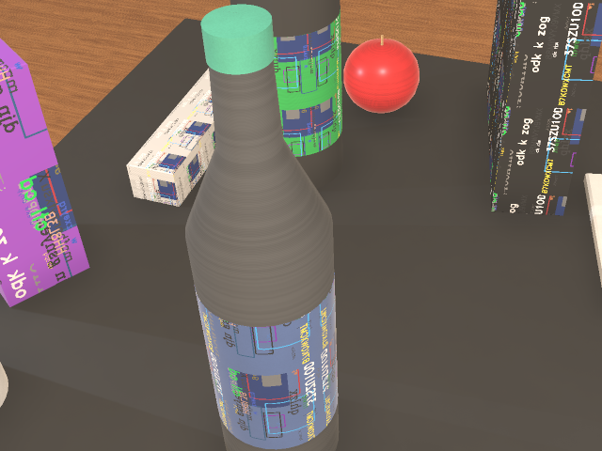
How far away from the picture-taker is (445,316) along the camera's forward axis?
615 mm

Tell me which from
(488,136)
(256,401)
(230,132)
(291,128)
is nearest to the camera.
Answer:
(230,132)

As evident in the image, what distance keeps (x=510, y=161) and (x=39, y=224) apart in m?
0.373

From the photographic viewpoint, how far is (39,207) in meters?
0.611

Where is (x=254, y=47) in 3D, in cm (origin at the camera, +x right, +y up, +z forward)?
(-1.9, 7.4, 33.8)

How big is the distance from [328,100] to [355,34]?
207.3 cm

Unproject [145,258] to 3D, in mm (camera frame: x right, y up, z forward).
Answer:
(-129, -28, 677)

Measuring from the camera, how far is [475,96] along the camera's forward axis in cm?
83.5

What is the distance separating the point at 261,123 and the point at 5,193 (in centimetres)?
29.6

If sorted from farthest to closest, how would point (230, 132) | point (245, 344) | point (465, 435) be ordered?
1. point (465, 435)
2. point (245, 344)
3. point (230, 132)

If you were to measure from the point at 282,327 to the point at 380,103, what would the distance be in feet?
1.361

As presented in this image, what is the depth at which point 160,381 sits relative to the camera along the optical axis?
582mm

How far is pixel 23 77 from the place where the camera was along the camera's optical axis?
1.800ft

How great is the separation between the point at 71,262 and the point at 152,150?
0.130 metres

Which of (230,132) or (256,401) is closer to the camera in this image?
(230,132)

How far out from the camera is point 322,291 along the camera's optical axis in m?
0.423

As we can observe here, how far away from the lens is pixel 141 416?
0.560 m

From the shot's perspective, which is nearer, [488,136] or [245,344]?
[245,344]

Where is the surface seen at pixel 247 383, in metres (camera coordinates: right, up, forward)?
(-0.029, -0.087, 0.450)

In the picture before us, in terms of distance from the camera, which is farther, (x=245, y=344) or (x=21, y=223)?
(x=21, y=223)

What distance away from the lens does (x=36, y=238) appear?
2.044 feet

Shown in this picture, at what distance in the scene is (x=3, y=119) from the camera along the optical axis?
555 millimetres

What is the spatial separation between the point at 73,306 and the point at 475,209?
0.343 meters
